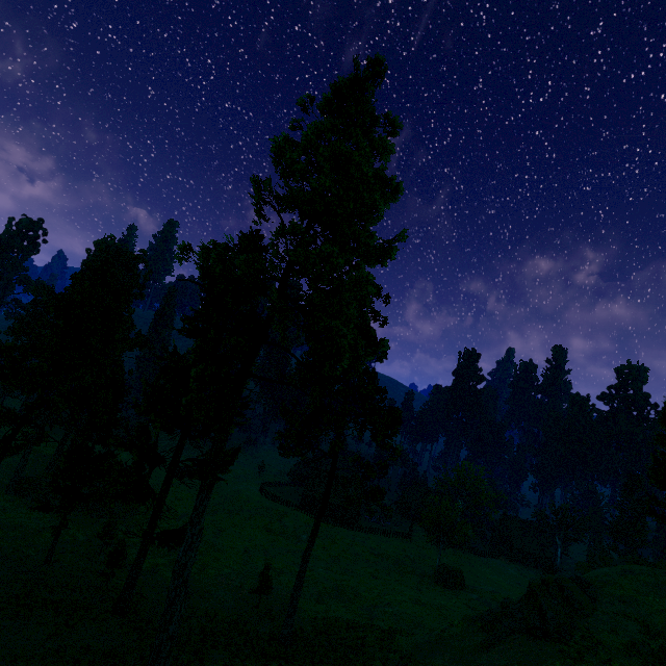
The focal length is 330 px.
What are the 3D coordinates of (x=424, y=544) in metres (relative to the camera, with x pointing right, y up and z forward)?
(16.87, -39.23, 61.69)

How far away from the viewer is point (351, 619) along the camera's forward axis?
30.4 metres

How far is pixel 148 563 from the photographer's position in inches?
1355

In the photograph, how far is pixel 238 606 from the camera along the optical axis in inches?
1185

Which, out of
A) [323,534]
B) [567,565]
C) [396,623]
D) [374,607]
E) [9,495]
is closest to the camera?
[396,623]

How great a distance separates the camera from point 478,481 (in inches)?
2554

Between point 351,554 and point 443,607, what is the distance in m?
17.6

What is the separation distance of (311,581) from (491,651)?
68.1ft

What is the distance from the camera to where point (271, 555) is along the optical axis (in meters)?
42.9

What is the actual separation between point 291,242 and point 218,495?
181 ft

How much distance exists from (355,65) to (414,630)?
154ft

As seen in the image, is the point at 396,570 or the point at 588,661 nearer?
the point at 588,661

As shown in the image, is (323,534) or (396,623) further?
(323,534)

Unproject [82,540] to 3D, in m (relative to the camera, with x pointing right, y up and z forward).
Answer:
(-26.89, -22.31, 35.78)

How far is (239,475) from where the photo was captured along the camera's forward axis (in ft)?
254

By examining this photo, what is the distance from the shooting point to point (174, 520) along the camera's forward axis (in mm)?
46250

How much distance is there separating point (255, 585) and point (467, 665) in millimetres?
20828

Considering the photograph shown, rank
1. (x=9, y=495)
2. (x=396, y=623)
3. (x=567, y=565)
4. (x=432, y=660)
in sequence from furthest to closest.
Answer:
(x=567, y=565), (x=9, y=495), (x=396, y=623), (x=432, y=660)

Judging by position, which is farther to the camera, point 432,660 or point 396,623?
point 396,623

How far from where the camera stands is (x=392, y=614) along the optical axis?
32406 mm

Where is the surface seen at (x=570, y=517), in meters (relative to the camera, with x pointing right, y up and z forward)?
(50.34, -39.11, 70.50)

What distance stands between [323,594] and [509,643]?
19271mm

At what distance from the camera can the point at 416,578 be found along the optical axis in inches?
1779
